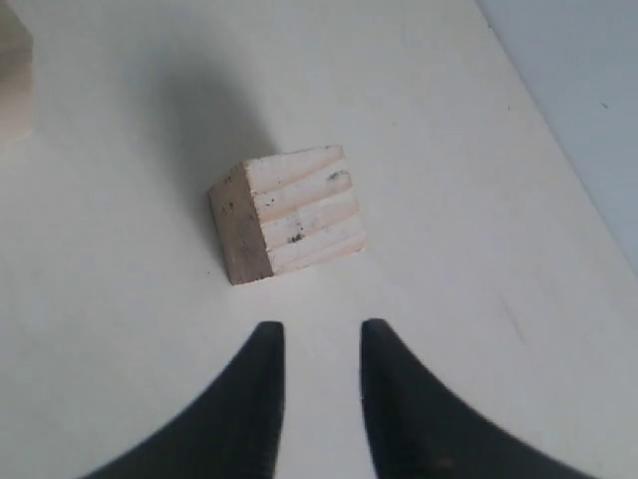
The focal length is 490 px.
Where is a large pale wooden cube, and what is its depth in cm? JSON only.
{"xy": [284, 209], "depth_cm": 20.3}
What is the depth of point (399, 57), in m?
0.325
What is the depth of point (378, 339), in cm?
10.3
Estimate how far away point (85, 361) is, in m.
0.201
